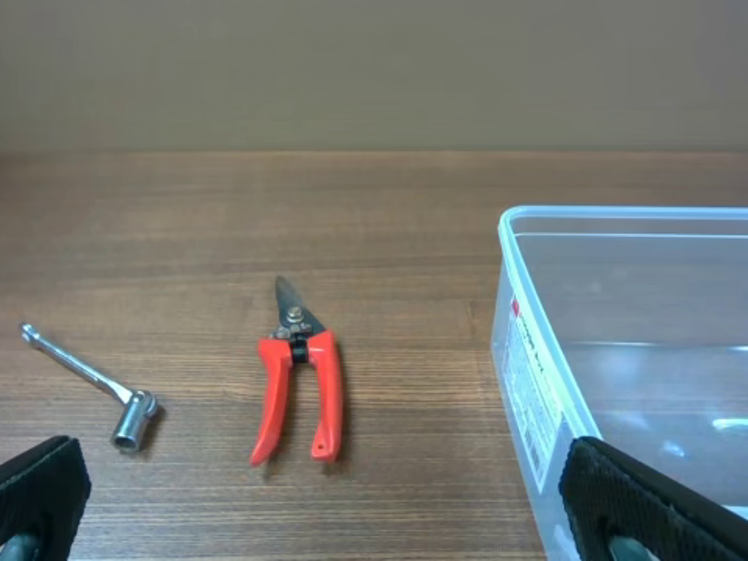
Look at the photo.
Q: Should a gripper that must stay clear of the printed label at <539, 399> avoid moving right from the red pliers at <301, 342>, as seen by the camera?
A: yes
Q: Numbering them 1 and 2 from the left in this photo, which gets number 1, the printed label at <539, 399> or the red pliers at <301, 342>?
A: the red pliers
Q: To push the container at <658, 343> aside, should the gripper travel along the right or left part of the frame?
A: right
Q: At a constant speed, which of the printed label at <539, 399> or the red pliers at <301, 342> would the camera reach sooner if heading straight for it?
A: the printed label
